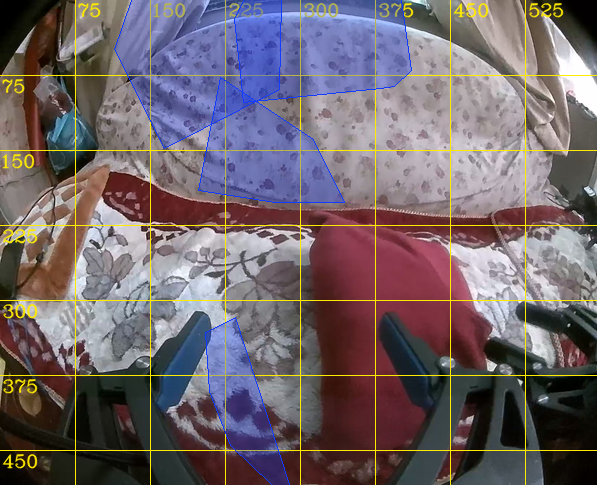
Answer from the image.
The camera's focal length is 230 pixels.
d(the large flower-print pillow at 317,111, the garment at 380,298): 17.3 inches
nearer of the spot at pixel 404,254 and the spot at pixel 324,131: The spot at pixel 404,254
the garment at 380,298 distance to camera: 7.8 inches
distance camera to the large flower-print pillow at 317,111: 17.7 inches
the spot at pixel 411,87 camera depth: 16.4 inches
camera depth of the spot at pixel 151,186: 18.8 inches
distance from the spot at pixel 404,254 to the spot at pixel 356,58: 19.8 inches
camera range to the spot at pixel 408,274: 8.6 inches
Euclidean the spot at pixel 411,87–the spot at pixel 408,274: 20.1 inches
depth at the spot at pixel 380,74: 16.2 inches
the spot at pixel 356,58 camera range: 15.8 inches
